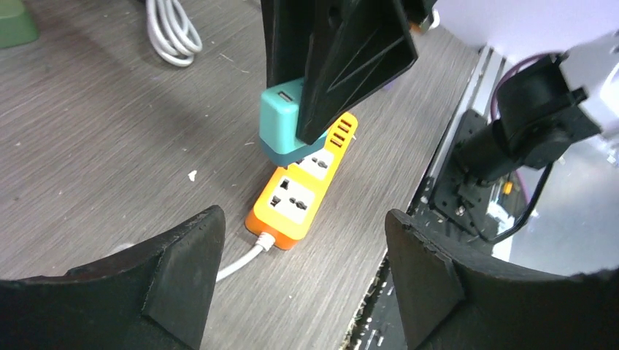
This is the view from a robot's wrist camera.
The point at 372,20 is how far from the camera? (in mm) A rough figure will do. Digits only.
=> 153
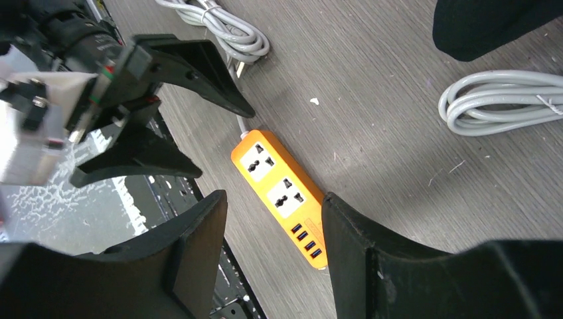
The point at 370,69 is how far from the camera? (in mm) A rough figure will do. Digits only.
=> 293
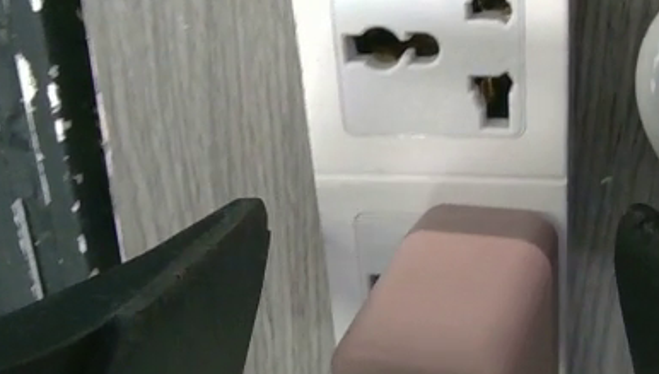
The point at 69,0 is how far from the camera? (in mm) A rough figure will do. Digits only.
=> 185
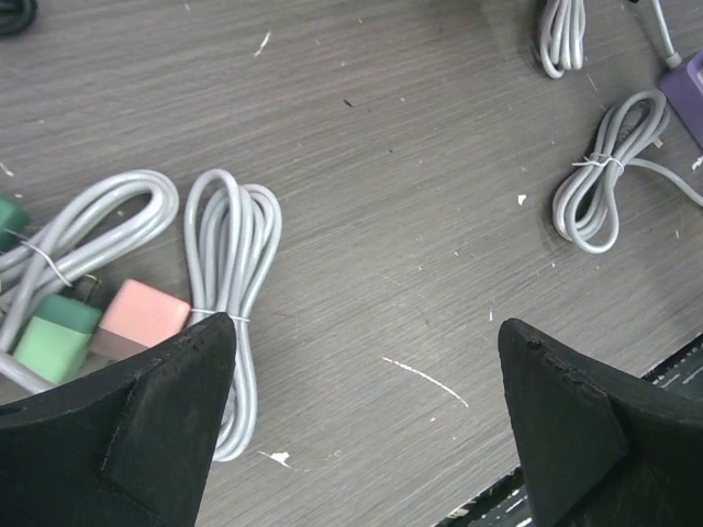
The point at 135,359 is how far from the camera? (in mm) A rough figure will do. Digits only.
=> 105
